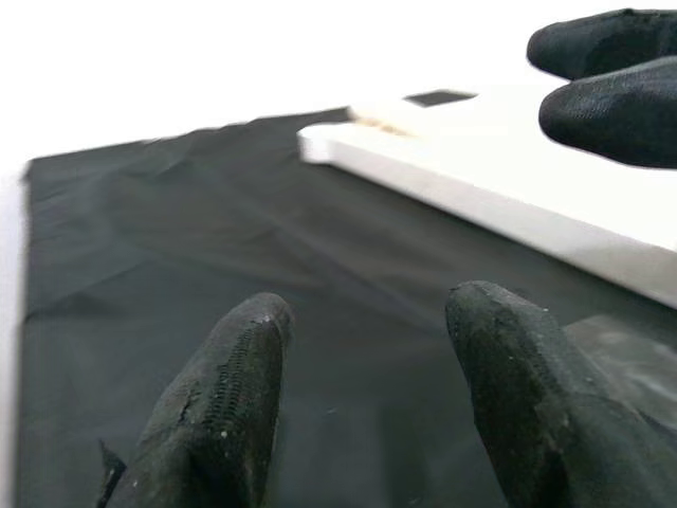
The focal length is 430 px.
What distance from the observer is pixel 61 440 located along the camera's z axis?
186 millimetres

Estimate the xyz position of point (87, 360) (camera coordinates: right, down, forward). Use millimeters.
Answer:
(-136, 58, 228)

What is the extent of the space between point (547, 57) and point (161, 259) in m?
0.276

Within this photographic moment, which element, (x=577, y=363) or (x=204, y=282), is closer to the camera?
(x=577, y=363)

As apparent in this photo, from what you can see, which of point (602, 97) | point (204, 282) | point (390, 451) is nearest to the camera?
point (602, 97)

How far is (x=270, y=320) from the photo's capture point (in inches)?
3.36

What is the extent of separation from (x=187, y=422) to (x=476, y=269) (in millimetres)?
267

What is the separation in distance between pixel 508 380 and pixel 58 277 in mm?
318

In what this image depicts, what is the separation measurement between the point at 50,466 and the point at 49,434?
1.8cm

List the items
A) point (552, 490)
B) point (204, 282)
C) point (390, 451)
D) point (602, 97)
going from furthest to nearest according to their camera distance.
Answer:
point (204, 282)
point (390, 451)
point (602, 97)
point (552, 490)

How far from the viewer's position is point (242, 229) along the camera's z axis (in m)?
0.365

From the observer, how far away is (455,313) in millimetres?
95

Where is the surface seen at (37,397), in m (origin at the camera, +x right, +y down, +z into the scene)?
(-0.147, 0.071, 0.207)

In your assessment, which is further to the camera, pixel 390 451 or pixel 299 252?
pixel 299 252

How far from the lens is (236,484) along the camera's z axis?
0.063 metres

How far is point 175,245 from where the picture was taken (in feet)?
1.117

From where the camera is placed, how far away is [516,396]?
6.8 cm

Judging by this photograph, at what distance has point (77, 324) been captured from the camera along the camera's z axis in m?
0.254

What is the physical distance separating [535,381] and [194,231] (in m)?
0.337

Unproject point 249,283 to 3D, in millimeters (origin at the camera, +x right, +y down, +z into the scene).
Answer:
(-63, 22, 295)

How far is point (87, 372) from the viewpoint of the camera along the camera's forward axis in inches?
8.69

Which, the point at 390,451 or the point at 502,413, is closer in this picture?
the point at 502,413

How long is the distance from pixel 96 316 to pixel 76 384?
5.6cm
